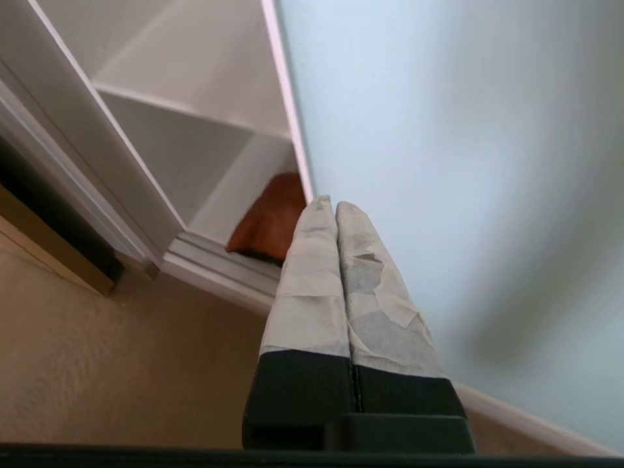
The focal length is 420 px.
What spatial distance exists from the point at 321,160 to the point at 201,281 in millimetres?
652

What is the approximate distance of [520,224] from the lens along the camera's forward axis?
1.344 ft

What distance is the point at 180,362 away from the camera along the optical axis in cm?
95.5

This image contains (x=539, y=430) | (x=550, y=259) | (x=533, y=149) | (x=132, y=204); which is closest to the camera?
(x=533, y=149)

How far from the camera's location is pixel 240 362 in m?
0.942

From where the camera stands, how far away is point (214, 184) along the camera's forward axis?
3.620 feet

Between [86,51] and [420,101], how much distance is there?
0.596 m

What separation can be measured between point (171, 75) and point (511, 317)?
615mm

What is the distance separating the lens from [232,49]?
68.0 centimetres

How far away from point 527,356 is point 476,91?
17.49 inches

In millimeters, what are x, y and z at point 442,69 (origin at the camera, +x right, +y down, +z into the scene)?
(98, -123, 318)

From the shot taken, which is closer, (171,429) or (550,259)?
(550,259)

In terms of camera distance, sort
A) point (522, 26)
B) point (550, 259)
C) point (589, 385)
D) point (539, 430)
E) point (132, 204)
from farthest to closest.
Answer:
point (132, 204) → point (539, 430) → point (589, 385) → point (550, 259) → point (522, 26)

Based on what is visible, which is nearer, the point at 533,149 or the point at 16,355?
the point at 533,149

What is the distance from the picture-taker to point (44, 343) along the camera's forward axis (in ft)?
3.320

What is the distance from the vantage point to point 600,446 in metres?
0.738

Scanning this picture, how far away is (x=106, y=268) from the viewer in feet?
3.480

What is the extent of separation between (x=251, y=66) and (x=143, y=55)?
207 millimetres

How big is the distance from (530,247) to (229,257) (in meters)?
0.716

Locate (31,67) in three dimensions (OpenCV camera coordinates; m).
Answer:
(-0.430, -0.255, 0.616)

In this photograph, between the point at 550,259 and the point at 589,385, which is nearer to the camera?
the point at 550,259

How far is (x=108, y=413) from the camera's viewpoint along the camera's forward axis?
2.979 ft

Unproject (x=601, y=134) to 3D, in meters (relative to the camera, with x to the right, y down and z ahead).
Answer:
(0.207, -0.071, 0.306)
